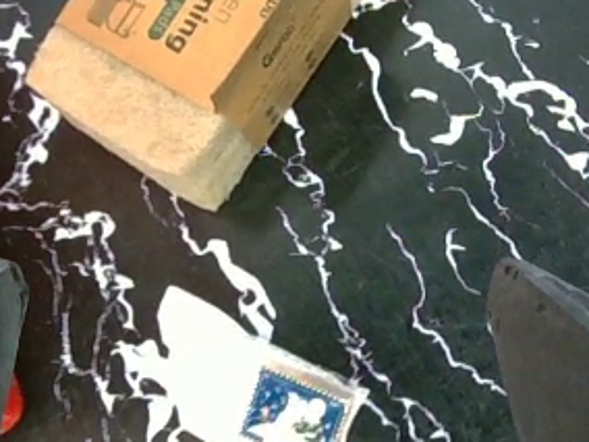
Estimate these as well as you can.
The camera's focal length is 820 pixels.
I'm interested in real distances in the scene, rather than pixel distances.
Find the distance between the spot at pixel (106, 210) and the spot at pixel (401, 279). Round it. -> About 6 in, straight-line.
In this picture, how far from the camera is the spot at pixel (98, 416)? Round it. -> The depth is 14 in.
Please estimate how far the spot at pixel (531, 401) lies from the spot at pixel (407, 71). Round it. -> My estimate is 9 in.
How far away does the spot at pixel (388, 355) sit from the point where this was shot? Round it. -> Estimated at 13 in.
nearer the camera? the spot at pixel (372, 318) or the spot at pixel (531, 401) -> It's the spot at pixel (531, 401).
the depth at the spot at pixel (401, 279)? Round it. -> It's roughly 13 in from the lens.
